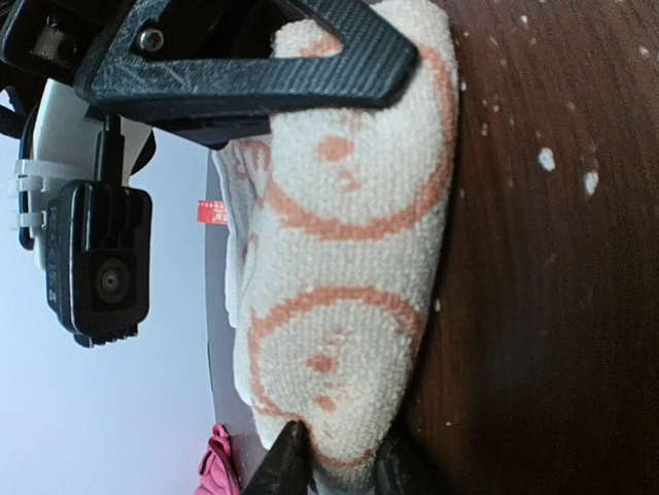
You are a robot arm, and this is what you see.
Estimate the distance from the camera to point (312, 189). Use cm. No need to be exact.
=> 7
distance camera point (207, 408)
Use cm. No need to be exact.
=> 50
Estimate how far from the lens point (35, 250) is. Use cm. No need to be exact.
=> 9
From the camera, how far is point (485, 13)? Use cm. No need to be exact.
=> 6
What's the camera's distance to point (230, 76)? Use cm. No need to be exact.
=> 6
I'm wondering how far point (230, 76) is from point (485, 13). Use cm. No need to be exact.
=> 6
Which sits further from the lens, point (112, 244) or point (410, 179)?
=> point (112, 244)
